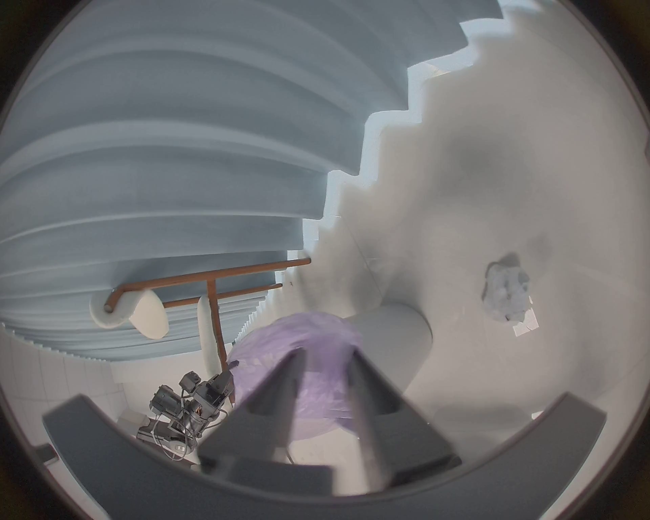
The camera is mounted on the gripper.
* **the point at x=184, y=145 to the point at x=379, y=115 straight line (centimetres):** 49.0
* **foreground pick, the point at x=214, y=146 vs the point at x=272, y=102:** point at x=272, y=102
* **the point at x=184, y=145-to-point at x=351, y=292 depth gap (centimetres):** 28.5
* **the point at x=323, y=172 distance from lens (centimetres):** 53.0
* **the point at x=396, y=224 depth value (centimetres):** 41.7
* **camera-to-point at x=379, y=115 distance (centimetres):** 38.6
* **real distance the point at x=323, y=172 to the point at x=396, y=224 (centimetres):** 28.9
